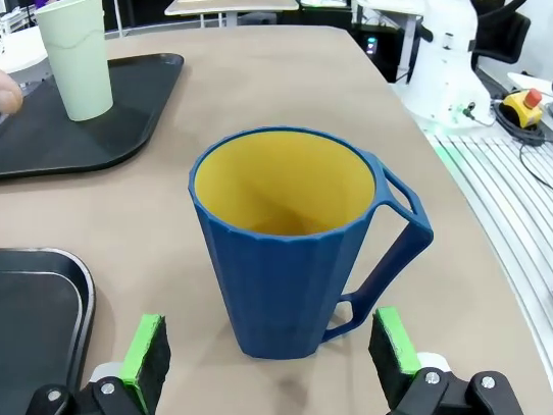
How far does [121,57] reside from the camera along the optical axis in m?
0.629

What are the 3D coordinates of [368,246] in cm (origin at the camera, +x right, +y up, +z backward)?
(7.1, -3.0, -27.7)

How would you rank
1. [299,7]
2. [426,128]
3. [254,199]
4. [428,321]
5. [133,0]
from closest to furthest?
[254,199] → [428,321] → [426,128] → [299,7] → [133,0]

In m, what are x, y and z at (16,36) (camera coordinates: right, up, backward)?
(-0.927, 0.626, -0.990)

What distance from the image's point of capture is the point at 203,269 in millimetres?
257

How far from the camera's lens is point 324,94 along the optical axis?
0.487 meters

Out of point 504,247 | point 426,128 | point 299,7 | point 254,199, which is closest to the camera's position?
point 254,199

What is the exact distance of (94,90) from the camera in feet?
1.358

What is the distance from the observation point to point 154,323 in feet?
0.394

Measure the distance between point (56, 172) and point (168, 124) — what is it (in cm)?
14.3

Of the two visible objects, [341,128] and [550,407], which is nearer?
[550,407]

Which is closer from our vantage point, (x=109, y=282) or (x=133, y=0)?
(x=109, y=282)

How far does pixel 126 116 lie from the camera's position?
428mm

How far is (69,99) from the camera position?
409mm

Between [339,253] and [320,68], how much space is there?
49.4cm

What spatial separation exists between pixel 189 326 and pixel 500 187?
1.921 ft

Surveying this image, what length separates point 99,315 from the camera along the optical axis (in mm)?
223

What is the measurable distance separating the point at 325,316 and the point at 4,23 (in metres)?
3.654

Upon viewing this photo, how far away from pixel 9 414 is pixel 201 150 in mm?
299

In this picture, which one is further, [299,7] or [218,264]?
[299,7]

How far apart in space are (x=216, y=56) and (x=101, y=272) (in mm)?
473

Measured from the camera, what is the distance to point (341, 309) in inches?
9.27

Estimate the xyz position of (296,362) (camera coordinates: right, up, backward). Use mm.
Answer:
(12, -91, -205)
